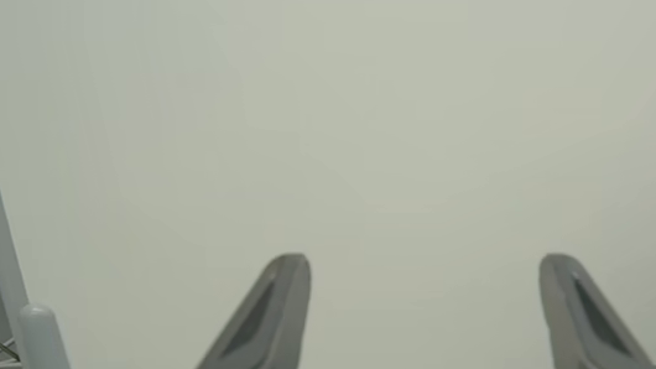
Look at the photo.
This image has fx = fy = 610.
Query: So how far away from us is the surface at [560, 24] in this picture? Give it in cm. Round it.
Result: approximately 64cm
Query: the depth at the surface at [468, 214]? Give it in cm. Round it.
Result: approximately 71cm
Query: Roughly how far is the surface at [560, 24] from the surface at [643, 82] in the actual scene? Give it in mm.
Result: approximately 124mm
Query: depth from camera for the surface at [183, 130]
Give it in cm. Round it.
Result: approximately 70cm
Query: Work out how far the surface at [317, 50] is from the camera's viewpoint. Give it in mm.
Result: approximately 663mm
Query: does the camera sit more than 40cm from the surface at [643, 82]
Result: yes
